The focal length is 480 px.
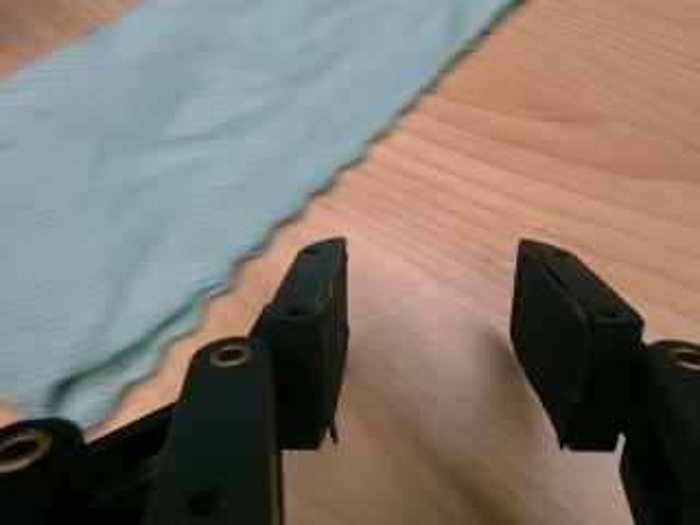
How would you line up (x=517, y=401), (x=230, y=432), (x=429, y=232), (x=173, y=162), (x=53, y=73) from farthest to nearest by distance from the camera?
(x=53, y=73)
(x=173, y=162)
(x=429, y=232)
(x=517, y=401)
(x=230, y=432)

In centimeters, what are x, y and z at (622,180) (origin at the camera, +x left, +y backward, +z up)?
(-8.0, -13.3, 2.4)

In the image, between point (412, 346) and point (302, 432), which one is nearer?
point (302, 432)

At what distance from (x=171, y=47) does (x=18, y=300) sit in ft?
0.351

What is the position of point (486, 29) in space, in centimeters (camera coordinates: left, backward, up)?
(-5.2, -17.7, 8.9)

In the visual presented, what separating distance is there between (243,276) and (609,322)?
91 millimetres

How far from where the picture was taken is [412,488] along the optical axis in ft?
0.318

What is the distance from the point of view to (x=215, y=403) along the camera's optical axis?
60mm

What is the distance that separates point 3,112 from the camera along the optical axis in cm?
17.4

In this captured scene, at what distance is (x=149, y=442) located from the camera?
0.067 m

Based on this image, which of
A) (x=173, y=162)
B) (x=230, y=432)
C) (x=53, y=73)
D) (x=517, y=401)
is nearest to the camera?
(x=230, y=432)

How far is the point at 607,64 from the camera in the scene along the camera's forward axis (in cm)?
16.1

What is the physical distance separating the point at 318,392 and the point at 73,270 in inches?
3.75

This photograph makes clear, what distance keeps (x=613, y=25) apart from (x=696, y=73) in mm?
37

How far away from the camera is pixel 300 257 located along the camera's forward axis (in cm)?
9.1

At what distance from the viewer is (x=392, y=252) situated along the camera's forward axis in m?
0.128

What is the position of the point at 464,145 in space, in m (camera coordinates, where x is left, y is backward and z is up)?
(-0.036, -0.146, 0.037)

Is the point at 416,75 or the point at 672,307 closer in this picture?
the point at 672,307

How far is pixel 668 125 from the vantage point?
0.469 feet

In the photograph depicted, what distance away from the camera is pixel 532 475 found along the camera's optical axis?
95 millimetres

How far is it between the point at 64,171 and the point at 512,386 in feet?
0.480

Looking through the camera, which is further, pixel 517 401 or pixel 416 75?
pixel 416 75
